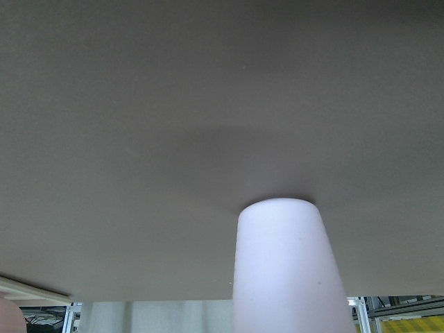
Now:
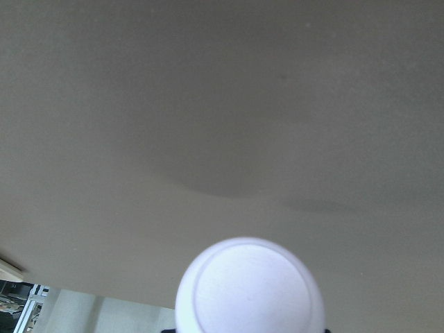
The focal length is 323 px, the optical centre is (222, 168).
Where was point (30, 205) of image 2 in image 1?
[80, 260]
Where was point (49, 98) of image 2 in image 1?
[99, 217]
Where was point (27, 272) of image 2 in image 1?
[72, 296]
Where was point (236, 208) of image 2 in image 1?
[228, 243]
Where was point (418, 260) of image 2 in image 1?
[364, 249]
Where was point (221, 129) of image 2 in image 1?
[208, 215]
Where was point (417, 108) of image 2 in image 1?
[316, 197]
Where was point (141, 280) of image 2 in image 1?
[168, 287]
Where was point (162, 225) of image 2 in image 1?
[179, 256]
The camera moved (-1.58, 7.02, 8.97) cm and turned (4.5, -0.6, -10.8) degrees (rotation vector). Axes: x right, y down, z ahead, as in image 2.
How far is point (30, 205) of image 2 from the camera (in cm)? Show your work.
In image 1: (80, 260)
Lens distortion: small
Corrected for the turn = (80, 260) rotated by (-4.5, 0.6, 10.8) degrees = (64, 259)
Shift in y = 259 - 205 = 54 px
Pixels from centre = 259 - 168 = 91 px
Depth = (focal length * move down - pixels from centre * move ahead) / shift = (323 * 7.02 - 91 * 8.97) / 54 = (2267.46 - 816.27) / 54 = 1451.19 / 54 = 26.9 cm
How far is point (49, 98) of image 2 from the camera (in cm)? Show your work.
In image 1: (99, 217)
Lens distortion: small
Corrected for the turn = (99, 217) rotated by (-4.5, 0.6, 10.8) degrees = (92, 219)
Shift in y = 219 - 98 = 121 px
Pixels from centre = 219 - 168 = 51 px
Depth = (focal length * move down - pixels from centre * move ahead) / shift = (323 * 7.02 - 51 * 8.97) / 121 = (2267.46 - 457.47) / 121 = 1809.99 / 121 = 15.0 cm
